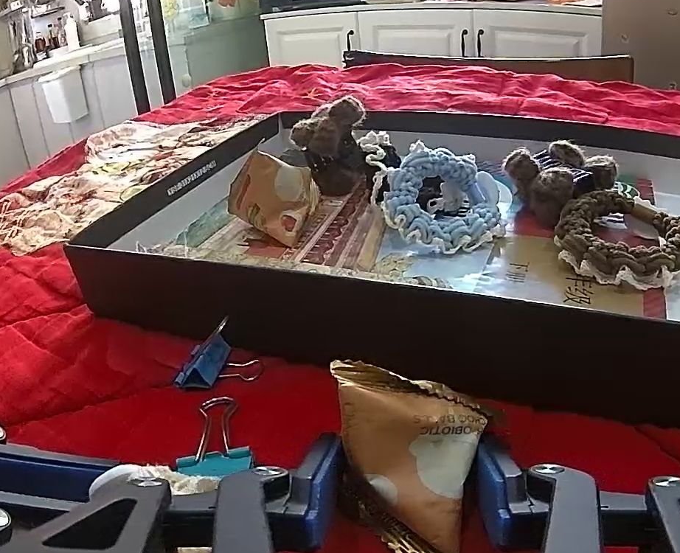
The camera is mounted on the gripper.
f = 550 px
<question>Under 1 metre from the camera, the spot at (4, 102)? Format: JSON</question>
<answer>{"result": false}</answer>
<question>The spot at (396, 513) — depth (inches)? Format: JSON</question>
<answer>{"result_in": 5}</answer>
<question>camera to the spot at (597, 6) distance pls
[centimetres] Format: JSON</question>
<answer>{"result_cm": 143}</answer>
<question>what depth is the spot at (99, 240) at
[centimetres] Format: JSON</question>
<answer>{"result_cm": 27}</answer>
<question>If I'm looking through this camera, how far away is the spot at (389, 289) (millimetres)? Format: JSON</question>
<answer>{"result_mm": 176}</answer>
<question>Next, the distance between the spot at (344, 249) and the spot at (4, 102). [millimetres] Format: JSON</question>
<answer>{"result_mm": 3840}</answer>
